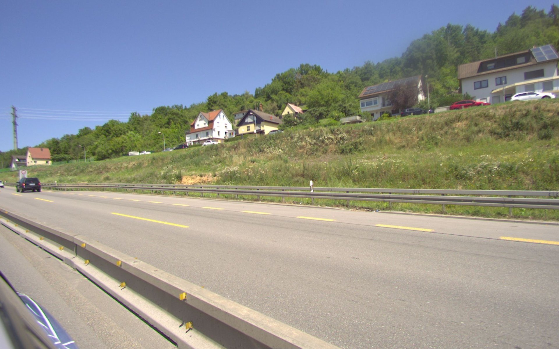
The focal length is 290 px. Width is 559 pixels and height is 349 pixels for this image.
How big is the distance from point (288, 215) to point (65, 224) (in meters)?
7.63

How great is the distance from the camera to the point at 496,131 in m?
28.5

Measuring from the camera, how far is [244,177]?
24952 mm

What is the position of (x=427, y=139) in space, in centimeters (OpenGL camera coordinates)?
(1676, 361, -3190)

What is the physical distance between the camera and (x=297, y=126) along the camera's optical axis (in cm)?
7584

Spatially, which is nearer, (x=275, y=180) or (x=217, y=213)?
(x=217, y=213)

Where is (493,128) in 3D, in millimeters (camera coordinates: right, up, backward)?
(21715, 4332, -28868)

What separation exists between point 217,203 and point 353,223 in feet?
34.1

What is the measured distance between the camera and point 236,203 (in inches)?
678

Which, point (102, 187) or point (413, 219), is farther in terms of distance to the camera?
point (102, 187)

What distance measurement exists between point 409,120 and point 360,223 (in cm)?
3248

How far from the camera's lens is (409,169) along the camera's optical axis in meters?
16.4

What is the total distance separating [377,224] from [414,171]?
350 inches

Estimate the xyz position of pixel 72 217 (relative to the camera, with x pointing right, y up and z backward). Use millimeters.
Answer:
(-8144, -1716, -11652)

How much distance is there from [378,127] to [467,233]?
32.3m

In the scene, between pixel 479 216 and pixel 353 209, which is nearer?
pixel 479 216

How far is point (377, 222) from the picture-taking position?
30.5 feet

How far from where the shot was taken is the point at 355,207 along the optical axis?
13137 mm

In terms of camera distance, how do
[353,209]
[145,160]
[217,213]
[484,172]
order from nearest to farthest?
[217,213]
[353,209]
[484,172]
[145,160]

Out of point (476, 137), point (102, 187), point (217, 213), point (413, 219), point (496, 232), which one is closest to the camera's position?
point (496, 232)

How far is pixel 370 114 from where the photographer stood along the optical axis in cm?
6203

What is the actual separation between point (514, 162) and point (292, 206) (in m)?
11.0

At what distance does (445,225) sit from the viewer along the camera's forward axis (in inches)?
329
